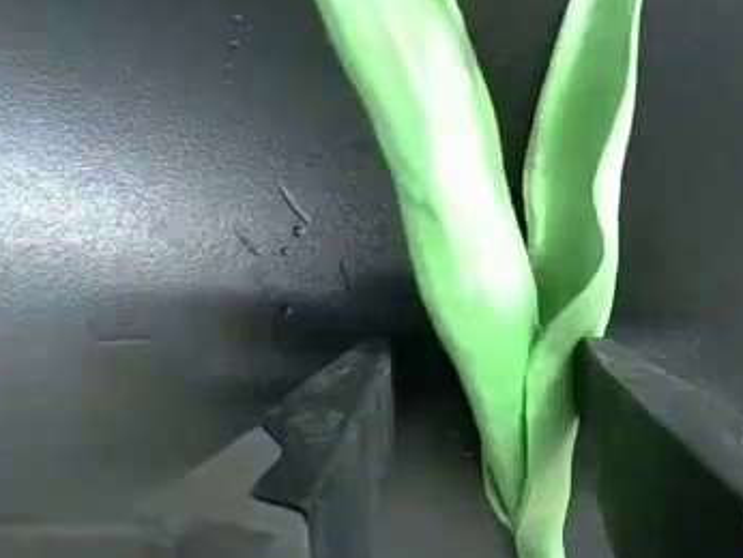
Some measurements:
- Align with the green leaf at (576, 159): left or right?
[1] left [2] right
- 2
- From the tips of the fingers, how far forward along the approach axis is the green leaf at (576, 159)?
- 5 millimeters
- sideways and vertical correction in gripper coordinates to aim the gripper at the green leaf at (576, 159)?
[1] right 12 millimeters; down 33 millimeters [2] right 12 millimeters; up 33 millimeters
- 2
